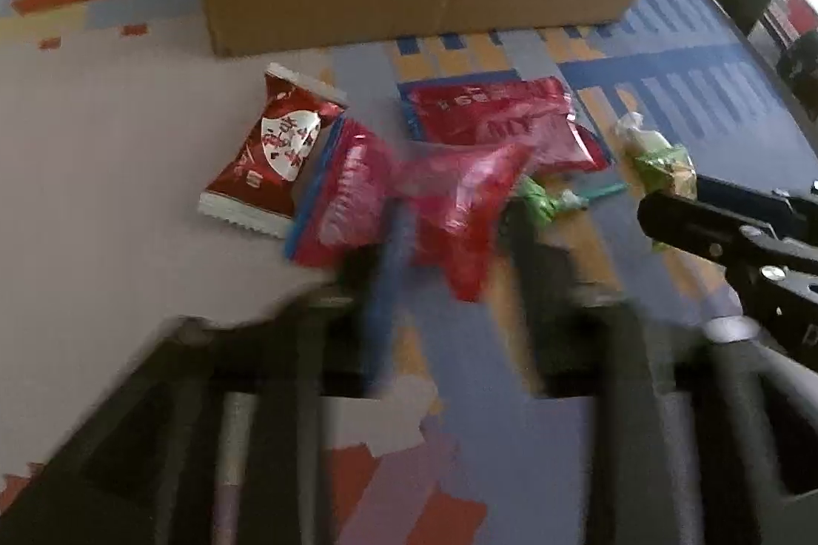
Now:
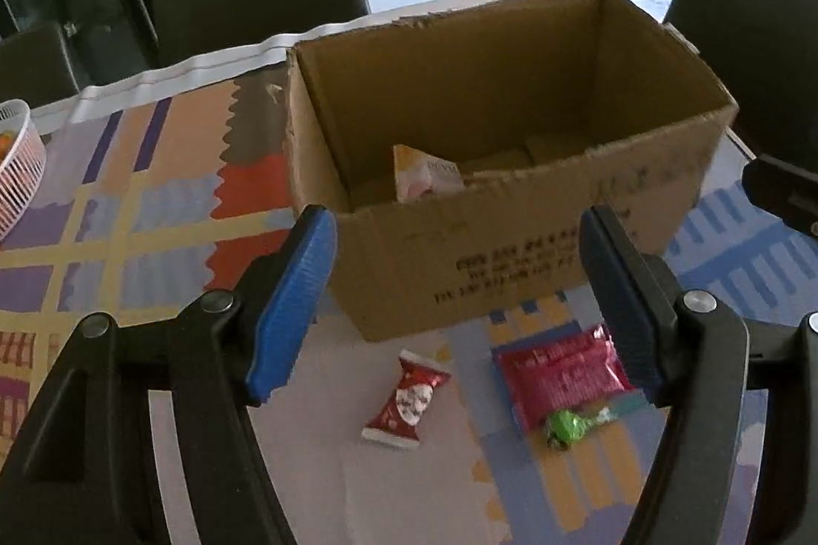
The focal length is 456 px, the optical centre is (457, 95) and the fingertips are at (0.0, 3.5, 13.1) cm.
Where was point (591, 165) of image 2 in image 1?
out of view
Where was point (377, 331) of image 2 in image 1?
[234, 29]
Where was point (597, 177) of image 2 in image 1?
out of view
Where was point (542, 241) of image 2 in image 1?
out of view
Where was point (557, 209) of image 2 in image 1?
out of view
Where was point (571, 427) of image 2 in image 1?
[539, 205]
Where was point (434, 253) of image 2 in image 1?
out of view
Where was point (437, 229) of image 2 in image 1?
out of view
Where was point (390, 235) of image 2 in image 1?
out of view
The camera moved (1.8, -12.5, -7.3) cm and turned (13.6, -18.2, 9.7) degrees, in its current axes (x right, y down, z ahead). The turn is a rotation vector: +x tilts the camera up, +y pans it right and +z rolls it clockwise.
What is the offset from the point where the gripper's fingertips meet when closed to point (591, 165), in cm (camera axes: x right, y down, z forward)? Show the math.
Match in image 1: out of view, so can't triangulate
Estimated depth ~ 19.8 cm
Right of the camera ~ 6.1 cm
Down from the camera ~ 3.2 cm
Offset = (right, down, depth) - fingertips = (6.1, 3.2, 19.8) - (0.0, 3.5, 13.1) = (6.1, -0.3, 6.7) cm
Between the fingers? no
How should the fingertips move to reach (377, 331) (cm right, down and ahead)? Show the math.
Match in image 1: (234, 29)
Lens distortion: too large to triangulate
Estimated depth ~ 25.8 cm
Right of the camera ~ -5.0 cm
Down from the camera ~ 14.9 cm
Offset = (right, down, depth) - fingertips = (-5.0, 14.9, 25.8) - (0.0, 3.5, 13.1) = (-5.0, 11.4, 12.7) cm
Between the fingers? no
